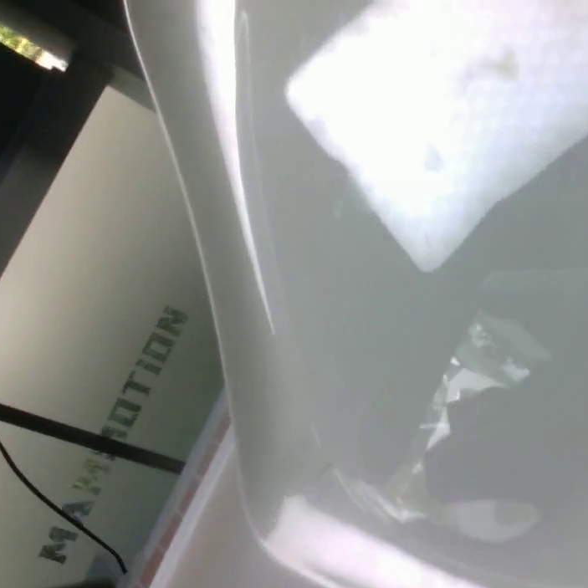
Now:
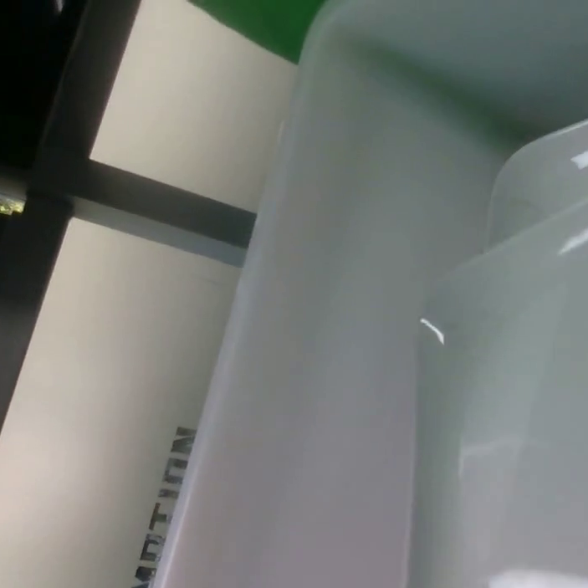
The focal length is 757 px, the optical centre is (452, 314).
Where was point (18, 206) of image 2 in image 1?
[61, 64]
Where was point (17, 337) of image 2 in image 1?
[36, 188]
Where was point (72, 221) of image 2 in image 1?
[106, 89]
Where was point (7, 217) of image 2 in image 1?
[46, 71]
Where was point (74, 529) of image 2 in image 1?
[55, 376]
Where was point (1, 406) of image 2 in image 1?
[8, 249]
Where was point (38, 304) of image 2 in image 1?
[61, 161]
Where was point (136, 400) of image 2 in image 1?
[134, 271]
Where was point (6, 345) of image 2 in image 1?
[24, 194]
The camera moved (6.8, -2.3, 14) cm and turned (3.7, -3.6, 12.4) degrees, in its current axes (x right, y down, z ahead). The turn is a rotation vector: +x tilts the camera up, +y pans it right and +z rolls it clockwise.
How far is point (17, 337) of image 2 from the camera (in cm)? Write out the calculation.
Same point in image 1: (36, 188)
Lens distortion: small
With the camera's turn undone = (36, 188) rotated by (-3.7, 3.6, -12.4) degrees = (86, 324)
Shift in x = 86 - 17 = 69 px
Pixels from centre = 86 - 452 = -366 px
Depth = (focal length * move right - pixels from centre * move ahead) / shift = (757 * 6.8 - (-366) * 14) / 69 = (5147.6 - (-5124)) / 69 = 10271.6 / 69 = 148.9 cm
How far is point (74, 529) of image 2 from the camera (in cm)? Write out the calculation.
Same point in image 1: (55, 376)
Lens distortion: small
With the camera's turn undone = (55, 376) rotated by (-3.7, 3.6, -12.4) degrees = (137, 500)
Shift in x = 137 - 74 = 63 px
Pixels from centre = 137 - 452 = -315 px
Depth = (focal length * move right - pixels from centre * move ahead) / shift = (757 * 6.8 - (-315) * 14) / 63 = (5147.6 - (-4410)) / 63 = 9557.6 / 63 = 151.7 cm
